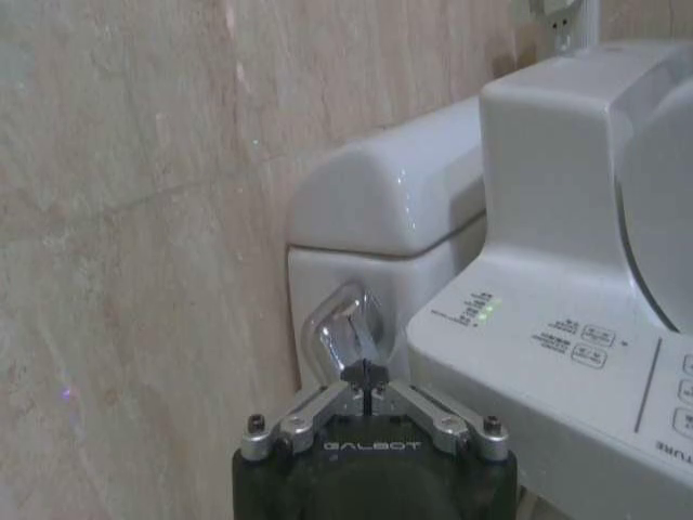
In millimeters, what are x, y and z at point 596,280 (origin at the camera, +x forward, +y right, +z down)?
(219, 158, 5)

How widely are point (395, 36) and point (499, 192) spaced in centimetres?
32.2

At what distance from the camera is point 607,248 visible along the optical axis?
21.4 centimetres

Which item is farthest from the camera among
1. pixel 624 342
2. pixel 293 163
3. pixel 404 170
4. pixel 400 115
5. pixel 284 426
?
pixel 400 115

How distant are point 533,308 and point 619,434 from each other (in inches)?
3.05

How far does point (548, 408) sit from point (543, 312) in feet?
0.208

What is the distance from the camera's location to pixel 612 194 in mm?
208

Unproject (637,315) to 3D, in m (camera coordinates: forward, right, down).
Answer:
(0.194, 0.163, 0.020)

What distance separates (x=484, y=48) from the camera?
2.194 feet

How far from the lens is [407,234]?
27.7 cm

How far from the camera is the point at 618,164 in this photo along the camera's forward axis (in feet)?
0.675

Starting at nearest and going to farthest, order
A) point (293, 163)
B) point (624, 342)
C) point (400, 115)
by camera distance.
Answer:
point (624, 342) < point (293, 163) < point (400, 115)

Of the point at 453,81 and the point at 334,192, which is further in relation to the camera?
the point at 453,81

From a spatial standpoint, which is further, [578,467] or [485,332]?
[485,332]

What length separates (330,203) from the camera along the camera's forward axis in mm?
319

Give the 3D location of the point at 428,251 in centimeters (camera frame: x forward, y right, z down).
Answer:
(28.8, 6.7, -1.0)

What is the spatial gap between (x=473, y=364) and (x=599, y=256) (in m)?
0.108

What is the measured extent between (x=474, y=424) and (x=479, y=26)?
678 millimetres

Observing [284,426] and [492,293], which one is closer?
[284,426]

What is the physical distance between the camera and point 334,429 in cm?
13.7

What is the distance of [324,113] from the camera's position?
406 millimetres

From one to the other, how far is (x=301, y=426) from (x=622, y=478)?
0.130m

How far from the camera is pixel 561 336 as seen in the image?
191 millimetres
